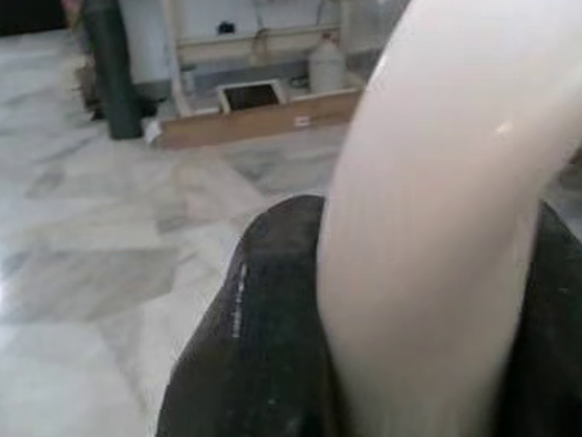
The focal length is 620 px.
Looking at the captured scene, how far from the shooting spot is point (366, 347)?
0.199ft

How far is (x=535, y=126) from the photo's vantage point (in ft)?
0.23

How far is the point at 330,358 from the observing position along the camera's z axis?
0.06 meters

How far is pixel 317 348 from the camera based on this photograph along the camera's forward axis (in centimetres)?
6.1

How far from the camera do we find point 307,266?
7.1 cm

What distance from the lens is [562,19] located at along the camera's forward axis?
0.224ft

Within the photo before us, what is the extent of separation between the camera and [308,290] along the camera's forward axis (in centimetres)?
6.7

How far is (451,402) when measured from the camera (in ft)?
0.21

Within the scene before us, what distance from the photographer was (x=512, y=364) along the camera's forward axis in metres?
0.07
